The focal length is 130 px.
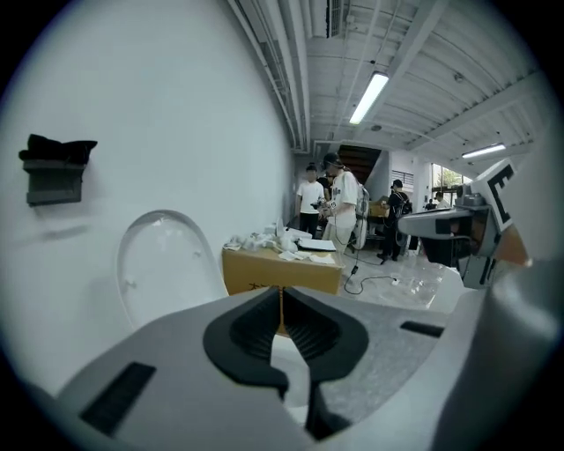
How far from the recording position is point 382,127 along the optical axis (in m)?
2.098

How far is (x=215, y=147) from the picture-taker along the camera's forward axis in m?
0.713

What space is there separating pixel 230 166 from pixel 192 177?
0.371m

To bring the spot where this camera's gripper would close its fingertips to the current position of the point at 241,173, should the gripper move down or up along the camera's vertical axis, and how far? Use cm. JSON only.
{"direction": "up", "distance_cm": 46.6}

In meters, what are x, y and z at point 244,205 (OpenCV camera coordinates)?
(-0.324, -0.157, 1.181)

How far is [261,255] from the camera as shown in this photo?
2.870ft

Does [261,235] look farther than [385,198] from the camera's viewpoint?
No

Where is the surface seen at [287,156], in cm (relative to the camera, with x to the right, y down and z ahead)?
(18.1, -159.1, 297.3)

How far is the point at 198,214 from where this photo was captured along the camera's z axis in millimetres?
659

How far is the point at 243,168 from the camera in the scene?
1.090m

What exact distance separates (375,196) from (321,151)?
88.00 inches

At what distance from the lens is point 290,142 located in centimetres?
308.1

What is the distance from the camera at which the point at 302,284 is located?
0.782 metres

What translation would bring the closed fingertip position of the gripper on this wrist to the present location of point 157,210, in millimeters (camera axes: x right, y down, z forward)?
(-356, -90, 187)

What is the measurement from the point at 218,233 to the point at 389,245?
316.9cm

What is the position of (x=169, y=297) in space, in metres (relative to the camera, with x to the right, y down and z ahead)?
(-0.341, 0.231, 0.308)

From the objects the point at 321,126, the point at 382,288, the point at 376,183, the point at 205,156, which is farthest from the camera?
the point at 376,183

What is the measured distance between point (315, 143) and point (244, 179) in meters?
2.859

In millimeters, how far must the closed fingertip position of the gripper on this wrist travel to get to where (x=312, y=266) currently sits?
704

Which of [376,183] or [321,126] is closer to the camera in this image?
[321,126]

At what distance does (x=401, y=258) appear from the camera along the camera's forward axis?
2321mm

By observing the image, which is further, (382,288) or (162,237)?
(382,288)

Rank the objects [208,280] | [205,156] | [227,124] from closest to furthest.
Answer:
[208,280], [205,156], [227,124]

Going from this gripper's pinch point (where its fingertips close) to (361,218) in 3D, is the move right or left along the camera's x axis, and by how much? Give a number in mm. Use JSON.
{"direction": "right", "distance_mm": 1006}

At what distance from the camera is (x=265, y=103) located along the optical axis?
1.332 m

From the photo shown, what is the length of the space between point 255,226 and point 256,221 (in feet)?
0.231

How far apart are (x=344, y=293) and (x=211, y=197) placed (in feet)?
5.463
